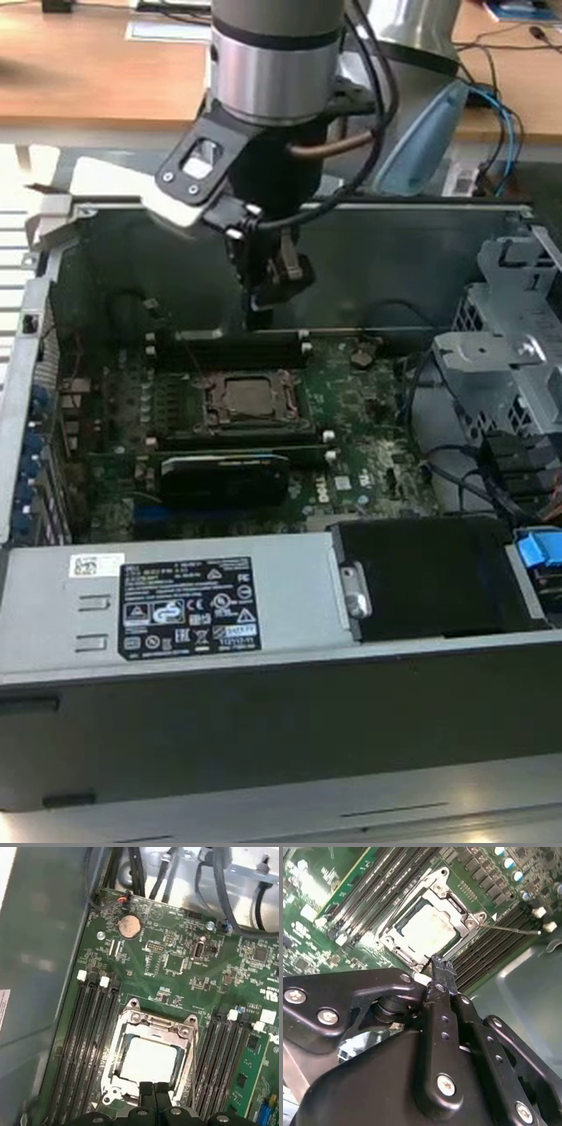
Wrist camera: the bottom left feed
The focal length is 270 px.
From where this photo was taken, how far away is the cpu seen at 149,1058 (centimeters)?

24.0 cm.

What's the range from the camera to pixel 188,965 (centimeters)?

24.8 cm.

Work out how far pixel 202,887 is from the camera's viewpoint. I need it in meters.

0.261 m.

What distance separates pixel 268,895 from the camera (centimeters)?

25.8 cm.

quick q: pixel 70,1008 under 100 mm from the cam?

No.

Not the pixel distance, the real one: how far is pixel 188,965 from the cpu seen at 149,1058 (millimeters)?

91 mm.

